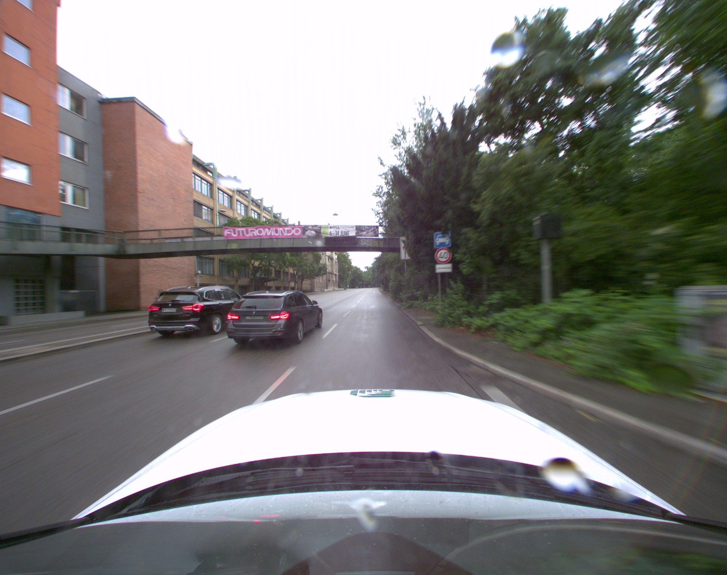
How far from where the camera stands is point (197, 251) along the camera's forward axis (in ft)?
69.1

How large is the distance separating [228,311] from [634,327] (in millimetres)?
7448

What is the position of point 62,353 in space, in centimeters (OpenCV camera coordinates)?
(-770, 167, 684)

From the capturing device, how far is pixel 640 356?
13.6 ft

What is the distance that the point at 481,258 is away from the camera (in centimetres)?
853

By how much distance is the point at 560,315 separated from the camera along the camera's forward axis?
5.67 m

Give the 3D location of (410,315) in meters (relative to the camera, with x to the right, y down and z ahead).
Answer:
(1.97, 1.39, 12.69)

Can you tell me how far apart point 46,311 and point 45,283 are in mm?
2023

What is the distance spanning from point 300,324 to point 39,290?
2315cm

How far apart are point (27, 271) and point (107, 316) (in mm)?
5021

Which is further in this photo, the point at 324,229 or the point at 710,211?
the point at 324,229

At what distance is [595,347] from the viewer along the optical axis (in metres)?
4.44

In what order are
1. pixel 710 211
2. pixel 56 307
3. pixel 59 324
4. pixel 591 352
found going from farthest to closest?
1. pixel 56 307
2. pixel 59 324
3. pixel 710 211
4. pixel 591 352

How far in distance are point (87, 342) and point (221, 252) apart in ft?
51.6

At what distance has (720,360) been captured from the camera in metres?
3.66

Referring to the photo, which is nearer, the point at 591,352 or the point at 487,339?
the point at 591,352

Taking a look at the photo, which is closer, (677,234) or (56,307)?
(677,234)

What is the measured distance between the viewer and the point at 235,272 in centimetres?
5006

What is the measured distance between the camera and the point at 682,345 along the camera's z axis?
3.91m

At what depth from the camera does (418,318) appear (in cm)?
1099

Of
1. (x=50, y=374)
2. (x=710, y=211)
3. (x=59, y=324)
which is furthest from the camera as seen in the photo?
(x=59, y=324)

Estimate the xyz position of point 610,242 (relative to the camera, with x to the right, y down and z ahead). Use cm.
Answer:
(633, -112, 713)

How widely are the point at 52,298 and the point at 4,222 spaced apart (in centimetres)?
506
